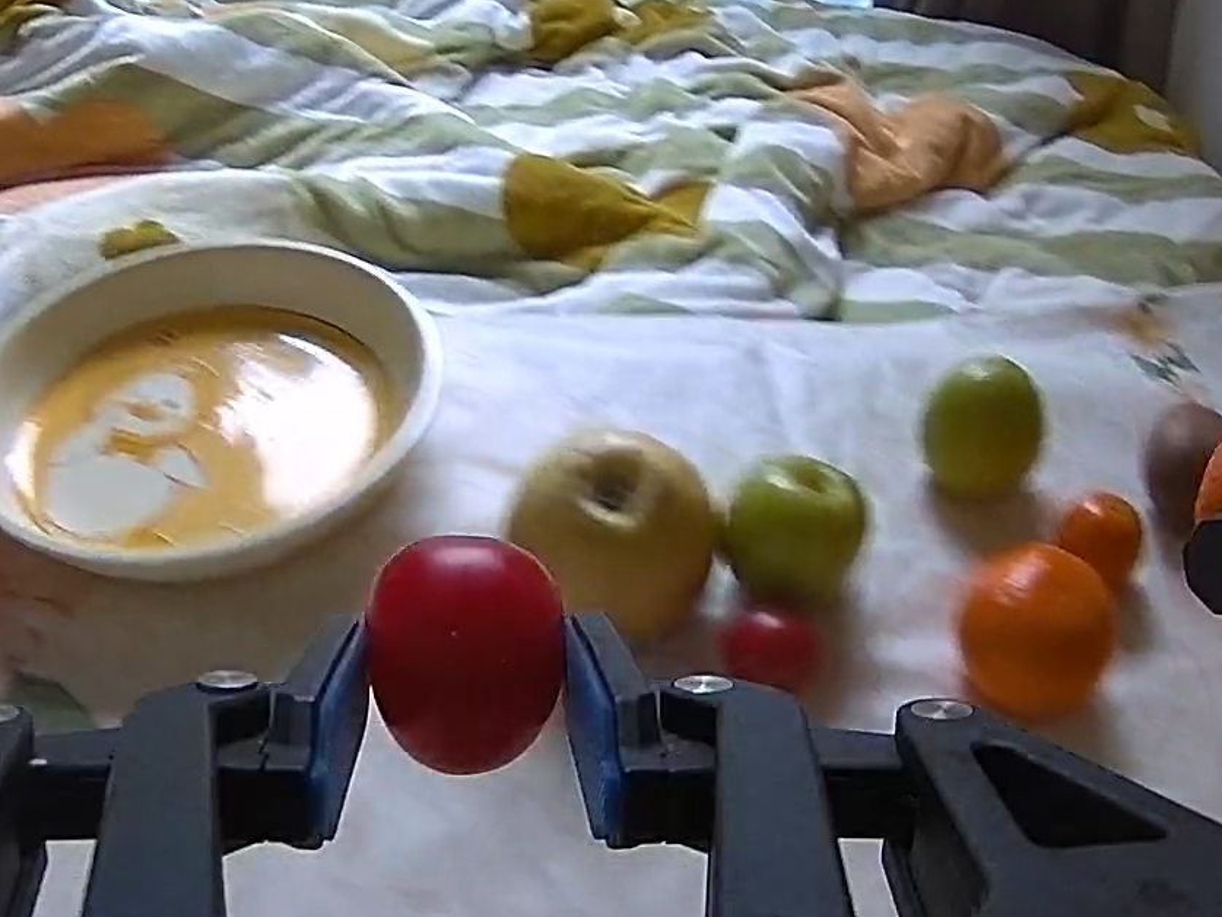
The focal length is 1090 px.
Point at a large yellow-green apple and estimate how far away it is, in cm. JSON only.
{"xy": [613, 526], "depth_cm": 31.8}
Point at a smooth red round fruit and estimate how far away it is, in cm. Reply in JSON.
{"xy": [463, 653], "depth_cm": 13.5}
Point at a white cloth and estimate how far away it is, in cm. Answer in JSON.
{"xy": [759, 368], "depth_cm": 45.0}
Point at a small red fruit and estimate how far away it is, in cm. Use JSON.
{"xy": [771, 644], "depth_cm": 31.7}
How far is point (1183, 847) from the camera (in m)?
0.064
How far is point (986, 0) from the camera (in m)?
1.324
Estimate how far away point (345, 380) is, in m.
0.443
